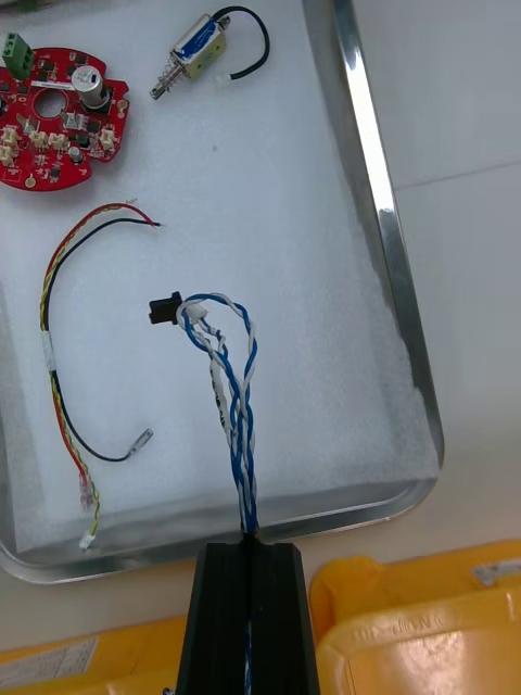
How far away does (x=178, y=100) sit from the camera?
0.252 meters

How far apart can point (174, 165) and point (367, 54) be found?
0.134 metres

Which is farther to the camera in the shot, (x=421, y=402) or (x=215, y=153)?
(x=215, y=153)

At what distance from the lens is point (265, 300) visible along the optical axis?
25.2 centimetres

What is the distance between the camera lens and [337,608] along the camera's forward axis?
228 mm

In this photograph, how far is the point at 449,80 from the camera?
0.831ft

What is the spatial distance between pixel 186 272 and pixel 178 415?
85 mm

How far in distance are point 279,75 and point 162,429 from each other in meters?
0.220

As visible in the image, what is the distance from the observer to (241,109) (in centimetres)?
25.1

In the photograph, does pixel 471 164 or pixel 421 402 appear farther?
pixel 471 164

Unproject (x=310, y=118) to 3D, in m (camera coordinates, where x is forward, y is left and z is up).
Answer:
(0.250, -0.035, 0.134)

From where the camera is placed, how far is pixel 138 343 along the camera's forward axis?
0.254 meters

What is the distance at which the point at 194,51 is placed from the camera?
0.239 meters

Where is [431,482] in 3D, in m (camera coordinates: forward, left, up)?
(0.226, -0.096, -0.072)

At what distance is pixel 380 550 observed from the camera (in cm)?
26.1

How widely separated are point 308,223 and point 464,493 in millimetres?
188

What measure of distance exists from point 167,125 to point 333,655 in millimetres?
292

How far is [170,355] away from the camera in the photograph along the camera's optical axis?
0.254 metres

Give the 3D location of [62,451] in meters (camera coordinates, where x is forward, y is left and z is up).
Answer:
(0.254, 0.113, -0.062)

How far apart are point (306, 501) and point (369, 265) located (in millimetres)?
140

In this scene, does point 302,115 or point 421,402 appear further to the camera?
point 302,115
